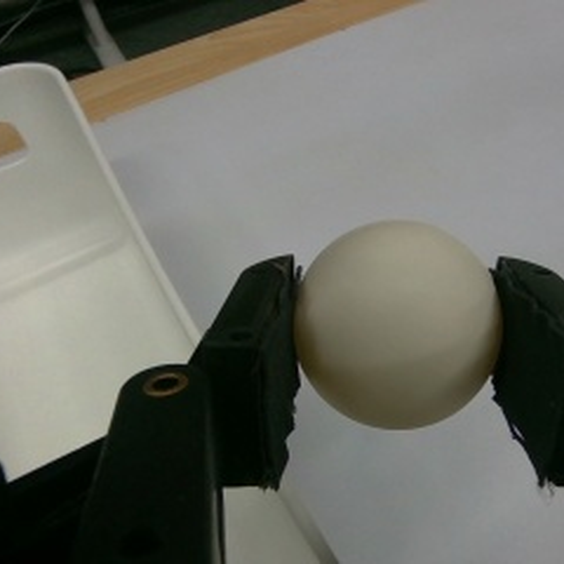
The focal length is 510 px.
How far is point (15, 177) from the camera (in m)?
0.246
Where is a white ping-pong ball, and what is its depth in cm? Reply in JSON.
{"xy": [398, 304], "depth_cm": 7.6}
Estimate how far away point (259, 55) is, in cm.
40.0
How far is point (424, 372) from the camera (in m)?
0.076
